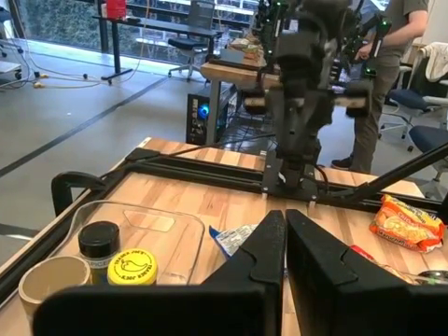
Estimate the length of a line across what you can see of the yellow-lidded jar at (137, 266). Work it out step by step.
Real size ≈ 4.8 cm
Edges: (108, 266), (157, 266)
Size in pixels = 157 - 108 = 49 px
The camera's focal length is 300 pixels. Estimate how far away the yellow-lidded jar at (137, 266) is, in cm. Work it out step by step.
Depth = focal length * real size / size in pixels = 300 * 4.8 / 49 = 29.4 cm
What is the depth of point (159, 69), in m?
4.650
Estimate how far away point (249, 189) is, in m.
0.682
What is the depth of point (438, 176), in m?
2.544
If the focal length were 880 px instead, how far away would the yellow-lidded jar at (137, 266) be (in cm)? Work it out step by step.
Depth = focal length * real size / size in pixels = 880 * 4.8 / 49 = 86.2 cm
